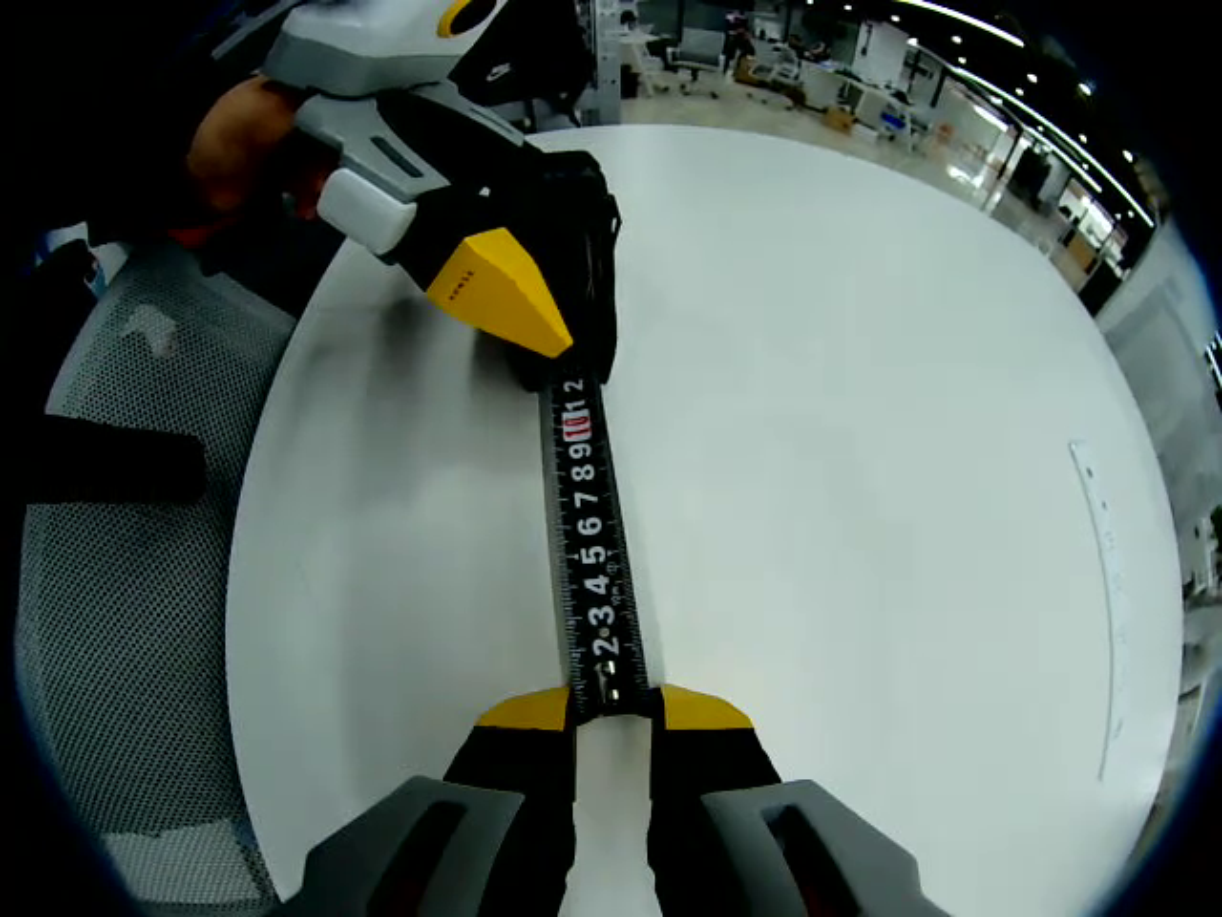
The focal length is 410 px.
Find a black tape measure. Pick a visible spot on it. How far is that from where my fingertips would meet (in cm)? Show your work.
Where the fingertips would meet: pixel (628, 671), depth: about 12.5 cm
Black tape measure: pixel (592, 574), depth: about 12.0 cm
Ahead = object depth - fingertip depth = 12.0 - 12.5 = -0.5 cm
Right of the fingertips: about -1.1 cm
Down from the fingertips: about -3.5 cm
Distance = sqrt(ahead^2 + right^2 + down^2) = sqrt((-0.5)^2 + (-1.1)^2 + (-3.5)^2) = 3.7 cm
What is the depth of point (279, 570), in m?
0.138
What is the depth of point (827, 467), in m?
0.151
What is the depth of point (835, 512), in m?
0.144
